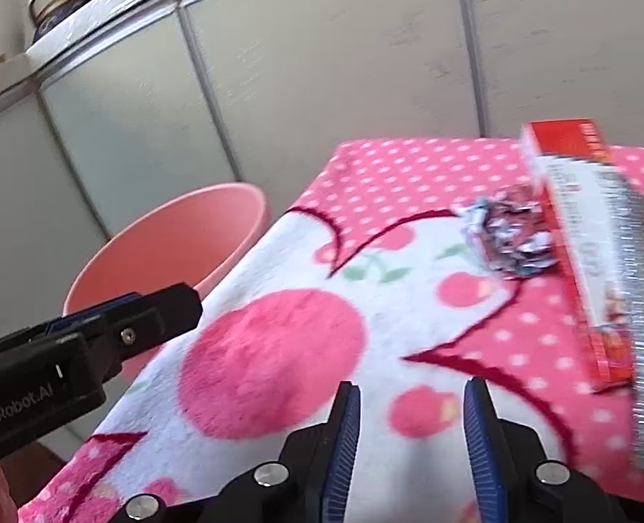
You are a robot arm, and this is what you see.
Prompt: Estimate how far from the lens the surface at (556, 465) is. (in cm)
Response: ~7.1cm.

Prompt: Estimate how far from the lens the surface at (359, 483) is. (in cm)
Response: ~16.1cm.

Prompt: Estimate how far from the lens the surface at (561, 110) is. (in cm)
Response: ~50.9cm.

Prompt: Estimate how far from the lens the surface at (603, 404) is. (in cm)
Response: ~14.8cm.

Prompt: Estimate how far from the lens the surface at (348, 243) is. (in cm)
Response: ~29.8cm.

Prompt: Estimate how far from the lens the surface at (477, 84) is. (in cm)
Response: ~52.5cm.

